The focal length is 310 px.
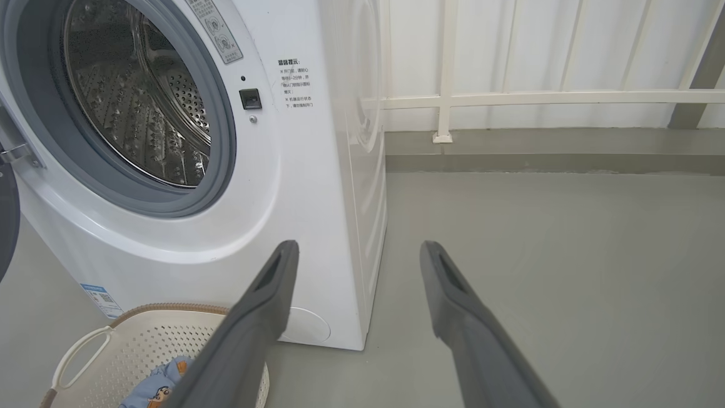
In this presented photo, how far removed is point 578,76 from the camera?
38.41 inches

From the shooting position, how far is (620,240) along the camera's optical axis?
0.73 m

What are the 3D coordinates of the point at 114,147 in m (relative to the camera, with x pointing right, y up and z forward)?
(-0.403, 0.091, 0.475)

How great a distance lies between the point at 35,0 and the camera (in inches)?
11.64

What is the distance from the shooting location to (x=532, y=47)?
95.9cm

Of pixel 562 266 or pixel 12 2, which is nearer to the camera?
pixel 12 2

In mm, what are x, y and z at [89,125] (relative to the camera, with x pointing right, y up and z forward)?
(-423, 122, 447)

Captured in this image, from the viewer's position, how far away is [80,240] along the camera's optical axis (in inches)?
18.99

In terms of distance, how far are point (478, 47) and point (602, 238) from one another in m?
0.66

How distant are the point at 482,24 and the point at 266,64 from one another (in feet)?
3.00

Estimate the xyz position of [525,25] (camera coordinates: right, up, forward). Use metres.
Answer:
(0.493, 0.540, 0.931)

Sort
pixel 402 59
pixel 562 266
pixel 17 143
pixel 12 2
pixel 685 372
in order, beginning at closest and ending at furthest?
pixel 12 2 → pixel 17 143 → pixel 685 372 → pixel 562 266 → pixel 402 59

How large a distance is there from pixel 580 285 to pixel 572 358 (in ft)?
0.60

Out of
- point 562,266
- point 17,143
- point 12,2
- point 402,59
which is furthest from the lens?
point 402,59

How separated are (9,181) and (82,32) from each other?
9.43 inches

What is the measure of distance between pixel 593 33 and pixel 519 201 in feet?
1.80

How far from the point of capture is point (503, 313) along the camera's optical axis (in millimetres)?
593

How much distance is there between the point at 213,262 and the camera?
0.45 metres

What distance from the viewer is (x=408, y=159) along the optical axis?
42.41 inches

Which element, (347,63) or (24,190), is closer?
(347,63)

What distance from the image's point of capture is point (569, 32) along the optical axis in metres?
0.92

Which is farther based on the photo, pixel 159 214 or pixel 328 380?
pixel 328 380

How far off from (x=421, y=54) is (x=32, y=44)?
0.95 m
